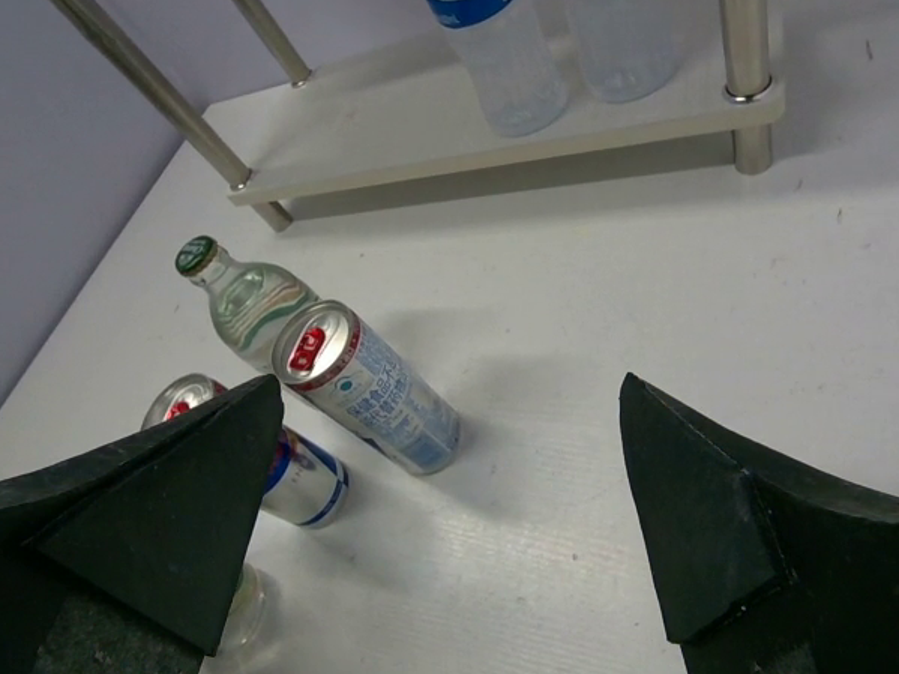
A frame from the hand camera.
Which of the green cap @ (194, 255) and the can @ (330, 359) sits nearer to my fingertips?
the can
